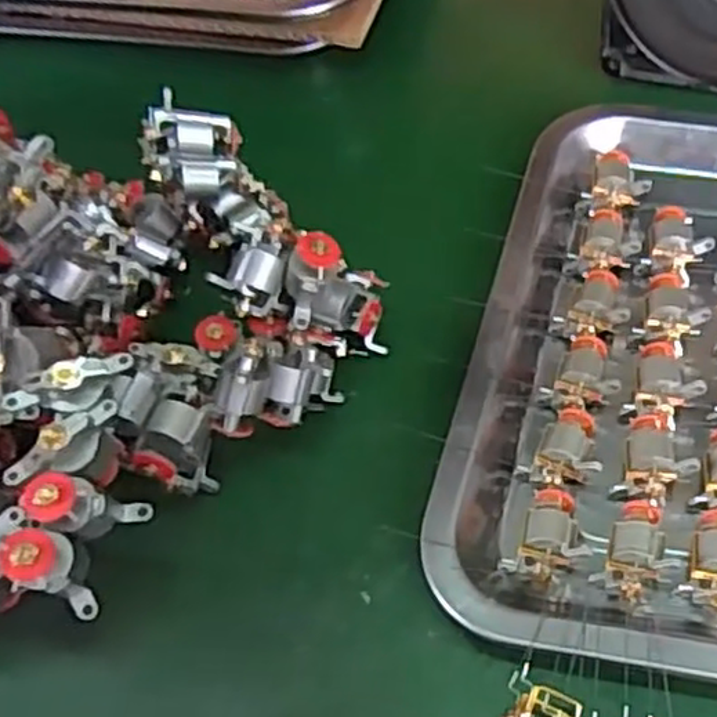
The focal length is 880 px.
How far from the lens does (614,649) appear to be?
255 mm

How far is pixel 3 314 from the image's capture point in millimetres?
282

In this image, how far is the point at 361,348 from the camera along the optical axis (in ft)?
1.196

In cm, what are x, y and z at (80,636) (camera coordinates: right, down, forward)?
(-8.7, 9.3, 31.2)

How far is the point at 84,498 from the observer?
10.85 inches

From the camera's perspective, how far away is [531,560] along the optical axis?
28.7 centimetres

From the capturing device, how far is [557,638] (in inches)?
10.29

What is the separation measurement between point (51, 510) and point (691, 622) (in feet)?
0.659

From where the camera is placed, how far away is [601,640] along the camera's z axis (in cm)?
25.8

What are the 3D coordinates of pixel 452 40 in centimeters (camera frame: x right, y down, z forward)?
(6.0, -18.0, 52.9)

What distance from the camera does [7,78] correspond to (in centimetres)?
52.3

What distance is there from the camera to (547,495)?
303mm

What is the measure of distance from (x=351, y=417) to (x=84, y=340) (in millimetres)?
94

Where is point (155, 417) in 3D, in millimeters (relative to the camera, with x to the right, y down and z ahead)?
(-63, 22, 316)
